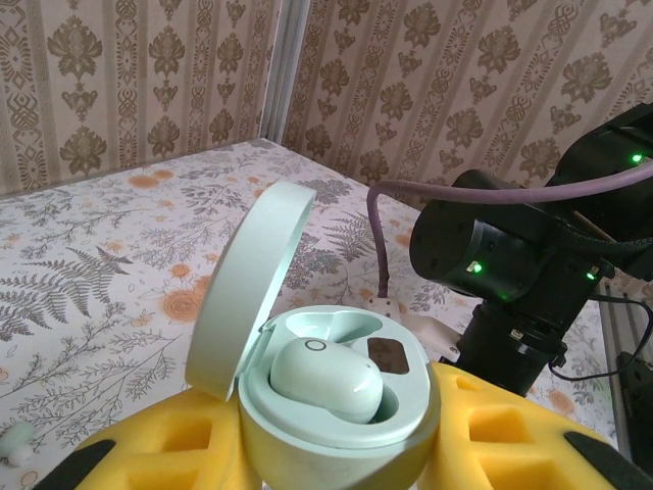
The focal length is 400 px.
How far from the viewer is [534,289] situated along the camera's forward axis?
0.838 feet

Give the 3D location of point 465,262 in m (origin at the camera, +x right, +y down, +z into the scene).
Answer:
(0.075, 0.010, 0.220)

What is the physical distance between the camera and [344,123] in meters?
0.83

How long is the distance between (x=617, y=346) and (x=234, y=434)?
2.107 ft

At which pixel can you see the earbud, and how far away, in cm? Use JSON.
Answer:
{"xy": [324, 380], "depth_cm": 6.9}

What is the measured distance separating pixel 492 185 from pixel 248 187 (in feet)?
1.61

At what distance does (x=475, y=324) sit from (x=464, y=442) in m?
0.24

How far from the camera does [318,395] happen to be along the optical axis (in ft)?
0.22

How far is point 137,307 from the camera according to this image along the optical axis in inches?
15.06

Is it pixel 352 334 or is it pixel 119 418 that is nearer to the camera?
pixel 352 334

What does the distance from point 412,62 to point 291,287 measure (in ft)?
1.65

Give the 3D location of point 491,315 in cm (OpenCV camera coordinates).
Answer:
(11.2, 4.9, 27.4)

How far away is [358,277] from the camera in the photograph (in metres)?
0.52

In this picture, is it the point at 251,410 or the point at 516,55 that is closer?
the point at 251,410

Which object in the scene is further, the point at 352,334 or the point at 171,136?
the point at 171,136

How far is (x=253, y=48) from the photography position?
768 millimetres

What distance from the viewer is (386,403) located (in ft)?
0.24

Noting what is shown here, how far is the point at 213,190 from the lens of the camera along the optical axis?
61.5 centimetres

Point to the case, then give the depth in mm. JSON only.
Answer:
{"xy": [342, 434], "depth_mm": 62}

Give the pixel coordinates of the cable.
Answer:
(374, 230)
